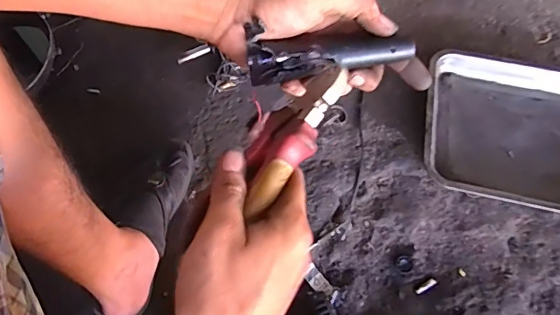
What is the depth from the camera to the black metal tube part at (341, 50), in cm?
35.7
